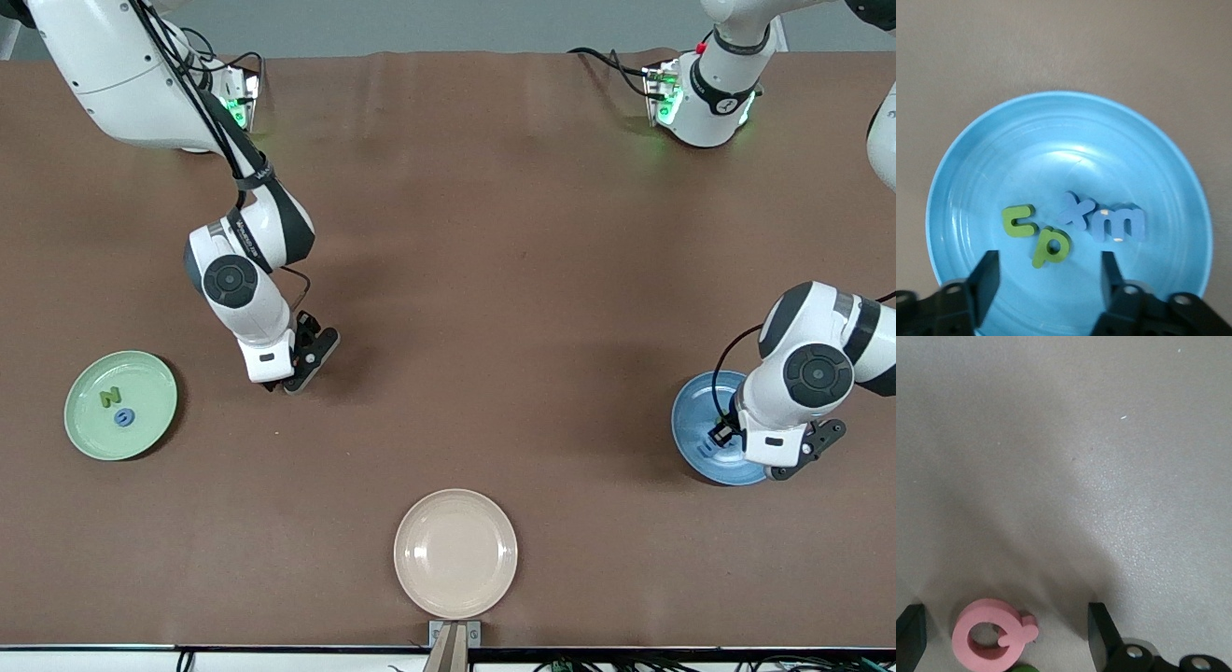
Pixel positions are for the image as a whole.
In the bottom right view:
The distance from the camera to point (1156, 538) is 15 centimeters.
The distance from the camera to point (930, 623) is 14 centimeters.
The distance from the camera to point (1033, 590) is 15 centimeters.
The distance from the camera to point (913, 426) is 13 centimeters.
